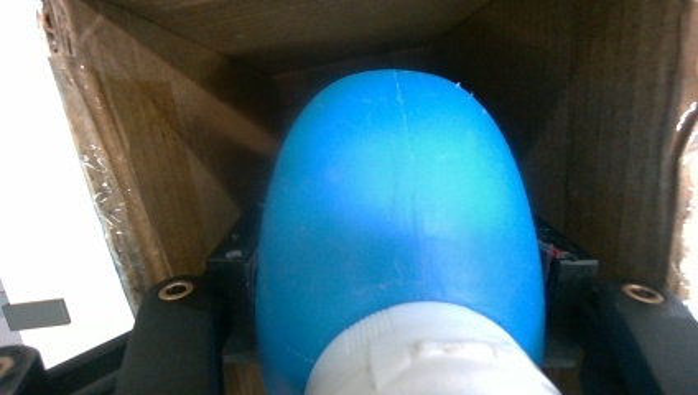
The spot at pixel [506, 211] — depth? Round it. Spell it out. seven centimetres
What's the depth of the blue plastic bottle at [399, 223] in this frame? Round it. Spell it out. six centimetres
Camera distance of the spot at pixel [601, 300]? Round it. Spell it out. seven centimetres
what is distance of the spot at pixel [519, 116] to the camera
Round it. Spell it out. twelve centimetres
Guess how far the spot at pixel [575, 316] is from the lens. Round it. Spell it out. seven centimetres
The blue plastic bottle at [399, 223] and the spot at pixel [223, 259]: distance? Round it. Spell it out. four centimetres
